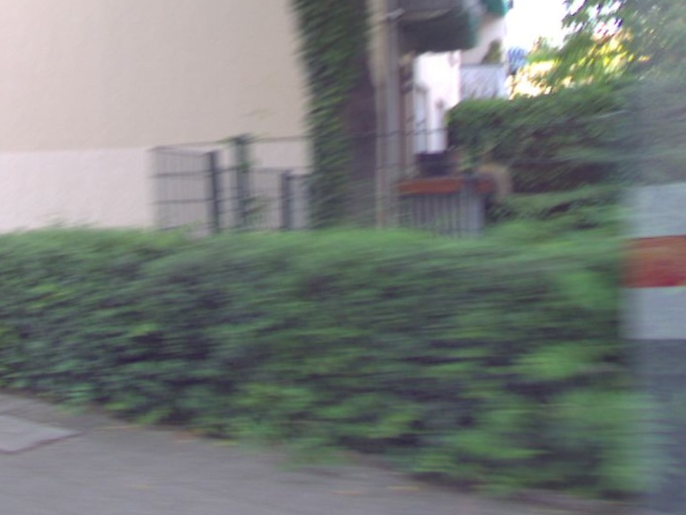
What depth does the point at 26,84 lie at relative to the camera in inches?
500

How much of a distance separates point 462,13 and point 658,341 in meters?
8.31

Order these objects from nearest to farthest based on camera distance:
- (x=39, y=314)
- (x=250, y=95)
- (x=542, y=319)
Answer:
(x=542, y=319)
(x=39, y=314)
(x=250, y=95)

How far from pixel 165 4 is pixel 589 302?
30.3 feet

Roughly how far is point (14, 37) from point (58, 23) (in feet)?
2.26

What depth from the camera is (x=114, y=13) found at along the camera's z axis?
40.7 feet

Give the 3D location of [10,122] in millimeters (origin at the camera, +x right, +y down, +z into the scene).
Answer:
(-4517, -1770, 12790)

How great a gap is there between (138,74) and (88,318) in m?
7.14

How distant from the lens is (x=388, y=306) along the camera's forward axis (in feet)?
15.9

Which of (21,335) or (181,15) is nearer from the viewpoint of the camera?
(21,335)

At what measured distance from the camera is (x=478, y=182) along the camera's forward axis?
12321 millimetres

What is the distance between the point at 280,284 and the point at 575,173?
15413 mm

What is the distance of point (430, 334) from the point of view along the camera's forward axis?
4763mm

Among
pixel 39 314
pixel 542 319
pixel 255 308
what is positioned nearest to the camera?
pixel 542 319

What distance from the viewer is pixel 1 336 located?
6354mm

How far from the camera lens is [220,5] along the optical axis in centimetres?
1218

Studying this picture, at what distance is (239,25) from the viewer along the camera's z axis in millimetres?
12144

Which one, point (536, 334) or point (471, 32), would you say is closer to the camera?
point (536, 334)

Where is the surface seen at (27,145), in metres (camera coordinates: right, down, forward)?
(-4.26, -1.45, 12.75)

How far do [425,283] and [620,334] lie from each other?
0.90 meters

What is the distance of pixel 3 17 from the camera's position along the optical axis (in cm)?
1271

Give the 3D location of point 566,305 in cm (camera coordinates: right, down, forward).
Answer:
(93, 19, 444)
